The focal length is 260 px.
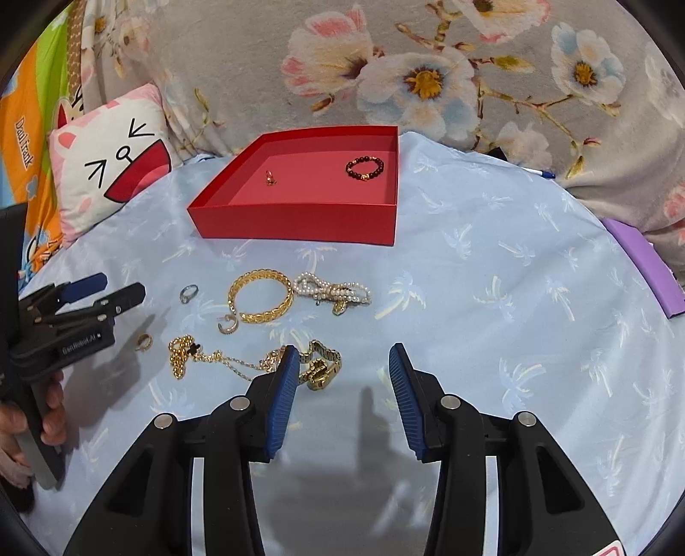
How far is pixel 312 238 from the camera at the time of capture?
0.889ft

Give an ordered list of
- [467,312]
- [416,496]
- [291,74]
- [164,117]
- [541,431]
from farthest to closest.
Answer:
[164,117] > [291,74] > [467,312] > [416,496] > [541,431]

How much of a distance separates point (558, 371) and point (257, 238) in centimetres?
32.4

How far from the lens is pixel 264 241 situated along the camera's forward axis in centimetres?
28.2

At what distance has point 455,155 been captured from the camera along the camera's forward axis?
0.400 metres

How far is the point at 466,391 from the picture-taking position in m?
0.153

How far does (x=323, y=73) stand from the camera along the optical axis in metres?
0.364

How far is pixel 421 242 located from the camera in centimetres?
26.4

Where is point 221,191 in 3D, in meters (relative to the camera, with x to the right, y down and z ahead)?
(-0.172, -0.134, 0.325)

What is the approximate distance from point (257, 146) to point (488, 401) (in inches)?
18.72

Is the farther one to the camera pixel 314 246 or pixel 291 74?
pixel 291 74

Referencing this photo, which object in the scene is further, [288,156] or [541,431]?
[288,156]

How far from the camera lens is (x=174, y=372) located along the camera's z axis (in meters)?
0.167

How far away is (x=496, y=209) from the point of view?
0.292 metres

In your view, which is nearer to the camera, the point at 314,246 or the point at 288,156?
the point at 314,246

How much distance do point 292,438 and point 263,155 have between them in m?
0.447

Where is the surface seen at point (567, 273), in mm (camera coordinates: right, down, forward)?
(256, -16, 224)

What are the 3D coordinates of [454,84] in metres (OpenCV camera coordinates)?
(0.188, -0.346, 0.324)

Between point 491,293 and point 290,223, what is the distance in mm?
205

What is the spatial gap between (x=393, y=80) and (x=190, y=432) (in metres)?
0.514

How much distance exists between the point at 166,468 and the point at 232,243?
272 mm

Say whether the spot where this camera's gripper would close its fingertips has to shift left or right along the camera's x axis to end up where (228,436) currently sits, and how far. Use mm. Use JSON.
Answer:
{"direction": "left", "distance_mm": 33}

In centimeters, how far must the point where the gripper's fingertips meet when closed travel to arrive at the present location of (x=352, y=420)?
4.7

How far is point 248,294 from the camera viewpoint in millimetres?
226

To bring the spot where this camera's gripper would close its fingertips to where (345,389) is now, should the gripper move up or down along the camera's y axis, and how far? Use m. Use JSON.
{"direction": "down", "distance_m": 0.029}

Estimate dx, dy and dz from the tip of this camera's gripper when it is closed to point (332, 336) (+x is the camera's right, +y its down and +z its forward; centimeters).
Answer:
(-1.0, 0.0, 6.4)

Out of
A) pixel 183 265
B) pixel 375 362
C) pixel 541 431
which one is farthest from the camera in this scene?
pixel 183 265
